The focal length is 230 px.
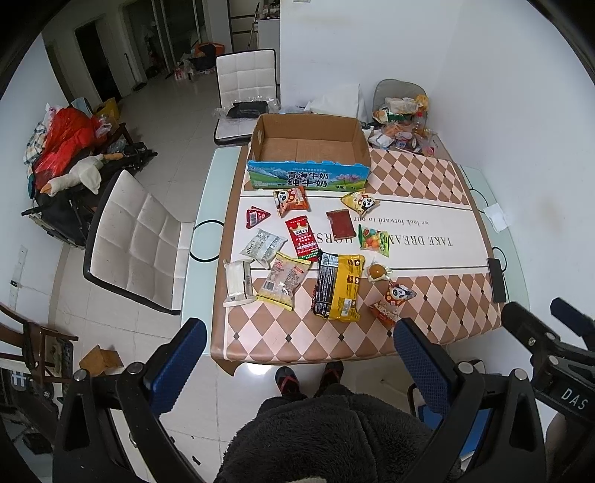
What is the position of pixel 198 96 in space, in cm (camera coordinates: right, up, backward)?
(-128.5, 200.4, -221.3)

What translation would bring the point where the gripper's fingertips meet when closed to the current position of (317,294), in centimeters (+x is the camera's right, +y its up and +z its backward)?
(4.0, -5.8, -37.8)

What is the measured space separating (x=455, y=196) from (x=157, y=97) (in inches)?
150.34

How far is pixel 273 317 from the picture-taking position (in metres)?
0.513

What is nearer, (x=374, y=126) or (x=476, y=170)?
(x=476, y=170)

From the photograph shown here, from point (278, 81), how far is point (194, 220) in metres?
1.122

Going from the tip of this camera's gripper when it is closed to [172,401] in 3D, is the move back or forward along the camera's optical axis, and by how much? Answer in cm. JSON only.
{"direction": "back", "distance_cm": 6.3}

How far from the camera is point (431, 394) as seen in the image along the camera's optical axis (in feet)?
0.224

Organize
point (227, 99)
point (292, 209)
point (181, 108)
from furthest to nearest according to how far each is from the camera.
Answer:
point (181, 108) > point (227, 99) > point (292, 209)

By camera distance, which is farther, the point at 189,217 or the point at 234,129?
the point at 189,217

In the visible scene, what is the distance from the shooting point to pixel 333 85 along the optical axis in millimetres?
1125

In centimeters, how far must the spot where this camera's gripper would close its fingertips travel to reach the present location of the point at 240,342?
41.7

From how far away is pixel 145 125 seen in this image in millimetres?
1998

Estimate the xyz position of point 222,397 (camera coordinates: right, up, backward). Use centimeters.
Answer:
(-41.9, -78.7, -101.5)

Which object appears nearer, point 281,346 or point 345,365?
point 281,346

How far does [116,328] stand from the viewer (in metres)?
1.102

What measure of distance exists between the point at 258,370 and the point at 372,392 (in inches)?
25.07

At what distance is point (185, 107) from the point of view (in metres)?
2.104

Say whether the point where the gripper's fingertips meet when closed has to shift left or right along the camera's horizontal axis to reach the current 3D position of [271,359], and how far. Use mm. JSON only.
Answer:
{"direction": "left", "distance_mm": 62}

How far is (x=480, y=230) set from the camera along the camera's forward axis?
640 mm

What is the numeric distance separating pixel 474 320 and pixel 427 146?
3.709 ft

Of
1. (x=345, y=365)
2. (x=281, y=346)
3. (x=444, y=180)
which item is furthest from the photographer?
(x=345, y=365)

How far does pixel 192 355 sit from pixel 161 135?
2.607 metres

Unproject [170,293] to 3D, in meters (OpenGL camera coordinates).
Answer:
(-0.511, -0.163, -0.800)

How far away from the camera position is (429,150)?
114.9 cm

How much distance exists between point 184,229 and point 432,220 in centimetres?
97.3

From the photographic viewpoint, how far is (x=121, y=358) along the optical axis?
1026 mm
